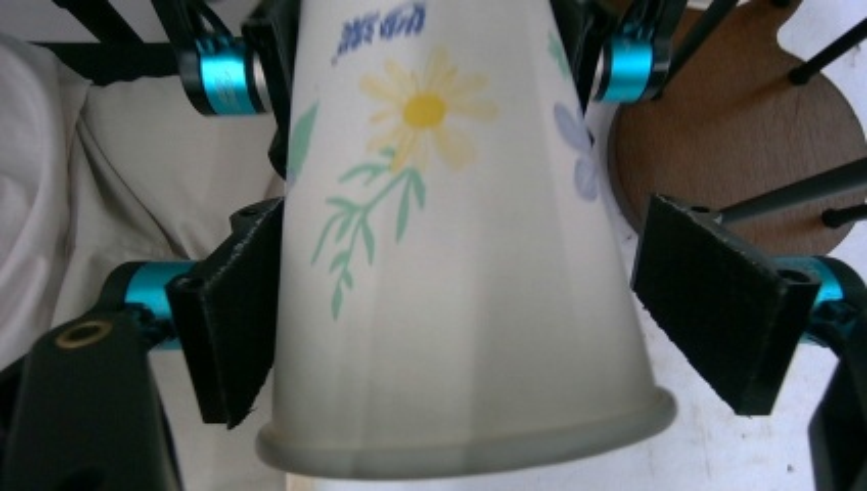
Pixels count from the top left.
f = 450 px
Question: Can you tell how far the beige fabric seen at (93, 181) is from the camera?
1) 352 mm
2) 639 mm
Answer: 1)

